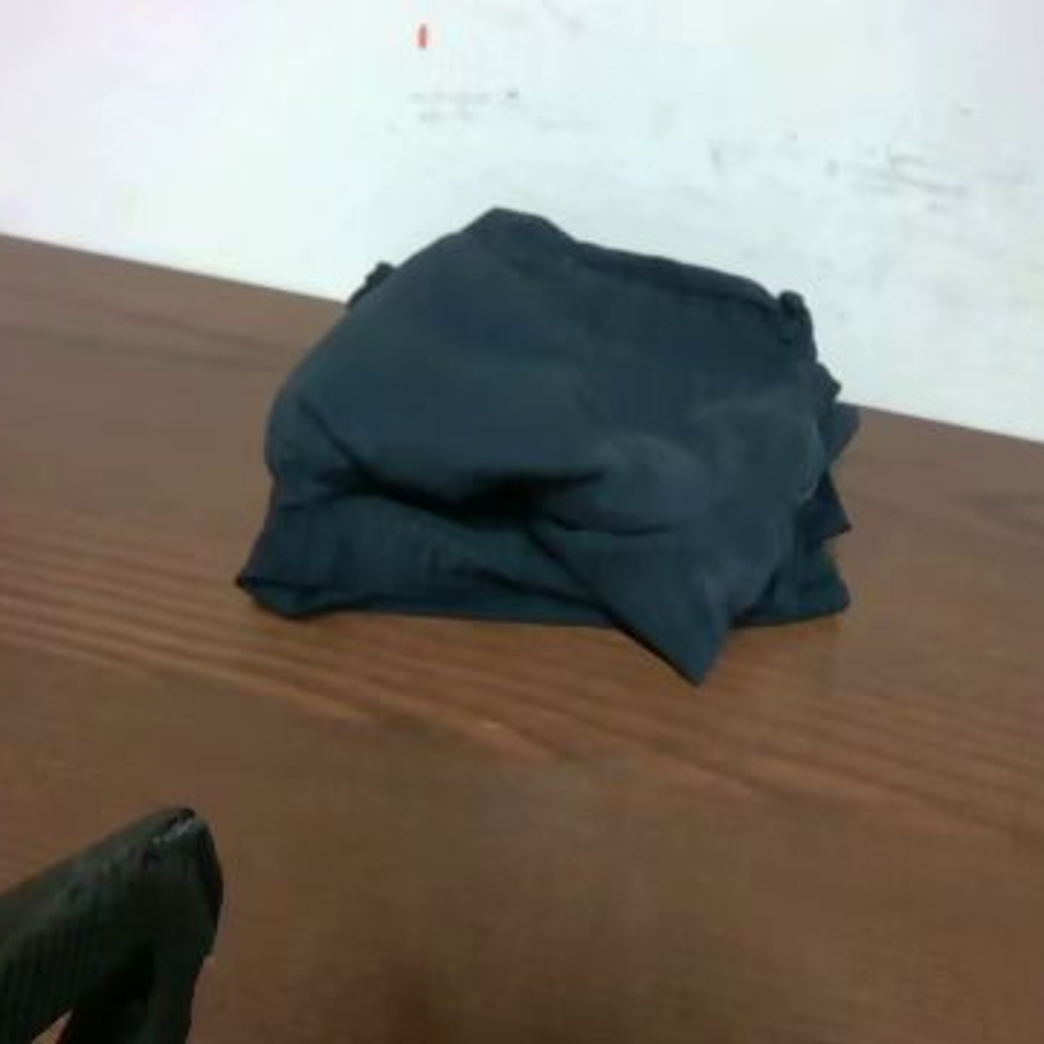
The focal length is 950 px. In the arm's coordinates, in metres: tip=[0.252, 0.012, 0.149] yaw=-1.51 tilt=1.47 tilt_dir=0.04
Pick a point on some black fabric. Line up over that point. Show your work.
Black fabric: pixel (564, 424)
Where the gripper would land: below the picture
Error right in the picture ≈ -0.022 m
Error up in the picture ≈ 0.250 m
Picture right, in the arm's axes = (cos(yaw), sin(yaw)) = (cos(-1.51), sin(-1.51)) = (0.061, -0.998)
Picture up, in the arm's axes = (-sin(yaw), cos(yaw)) = (0.998, 0.061)
Move = error right × picture right + error up × picture up = -0.022 × (0.061, -0.998) + 0.250 × (0.998, 0.061) = (0.248, 0.037) m
New position = tip + move = (0.252, 0.012) + (0.248, 0.037) = (0.500, 0.049) m
Length of the move = √(0.248² + 0.037²) = 0.251 m
Already lined up (within 0.02 m)? 0.251 ≥ 0.02, so no
